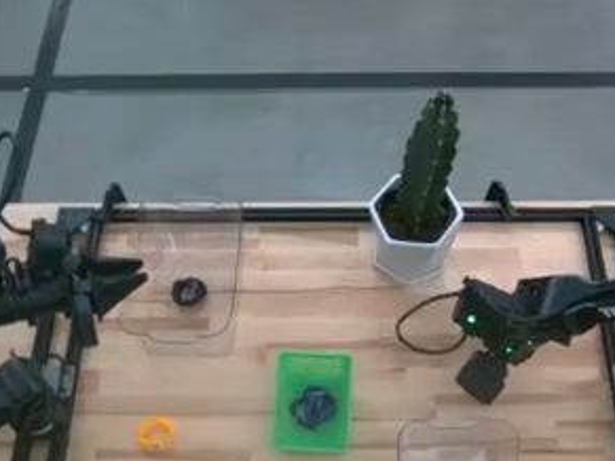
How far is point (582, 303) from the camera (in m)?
0.799
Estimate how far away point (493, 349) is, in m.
0.995
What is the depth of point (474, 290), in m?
0.880
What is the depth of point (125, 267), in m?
0.858
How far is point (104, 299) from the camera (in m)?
0.754
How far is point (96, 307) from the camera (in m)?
0.746
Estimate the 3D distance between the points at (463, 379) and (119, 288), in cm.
49.4
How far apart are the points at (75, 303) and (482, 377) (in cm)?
56.4
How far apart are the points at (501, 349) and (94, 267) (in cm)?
57.0
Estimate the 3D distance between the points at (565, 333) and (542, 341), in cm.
5.3
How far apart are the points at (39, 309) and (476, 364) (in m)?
0.592
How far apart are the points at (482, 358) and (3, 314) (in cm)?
65.3
